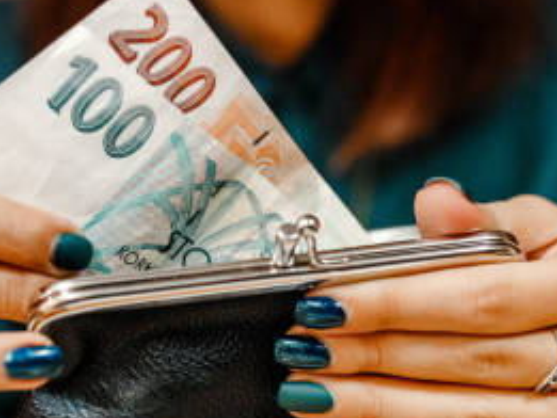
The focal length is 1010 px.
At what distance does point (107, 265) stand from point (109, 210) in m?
0.02

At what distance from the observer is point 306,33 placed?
0.81 meters

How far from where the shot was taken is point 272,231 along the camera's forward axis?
369mm

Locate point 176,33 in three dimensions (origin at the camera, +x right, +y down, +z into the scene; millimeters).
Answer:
(-36, -61, 350)

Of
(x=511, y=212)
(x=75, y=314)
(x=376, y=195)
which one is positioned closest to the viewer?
(x=75, y=314)

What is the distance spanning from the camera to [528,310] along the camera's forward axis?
1.22 feet

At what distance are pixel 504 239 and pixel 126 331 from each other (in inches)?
5.5

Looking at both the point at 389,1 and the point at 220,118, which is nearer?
the point at 220,118

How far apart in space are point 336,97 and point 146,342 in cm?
47

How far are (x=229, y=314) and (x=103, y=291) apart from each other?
0.05m

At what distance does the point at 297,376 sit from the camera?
0.37 meters

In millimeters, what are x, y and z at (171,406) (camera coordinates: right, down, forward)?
(-38, 71, 357)

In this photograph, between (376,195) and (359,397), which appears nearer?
(359,397)

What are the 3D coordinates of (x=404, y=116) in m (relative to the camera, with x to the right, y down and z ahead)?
(0.09, -0.07, 0.77)

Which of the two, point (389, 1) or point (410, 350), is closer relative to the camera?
point (410, 350)

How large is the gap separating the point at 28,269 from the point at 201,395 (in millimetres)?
76

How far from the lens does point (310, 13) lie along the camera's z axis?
31.7 inches

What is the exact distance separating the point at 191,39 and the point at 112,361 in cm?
12

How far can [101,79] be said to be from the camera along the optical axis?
0.35 m

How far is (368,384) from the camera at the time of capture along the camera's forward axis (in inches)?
14.7

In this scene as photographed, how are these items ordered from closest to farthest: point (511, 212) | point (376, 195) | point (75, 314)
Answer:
point (75, 314) → point (511, 212) → point (376, 195)

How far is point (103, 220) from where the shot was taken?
1.16 ft

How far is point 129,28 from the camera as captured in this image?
0.35 metres
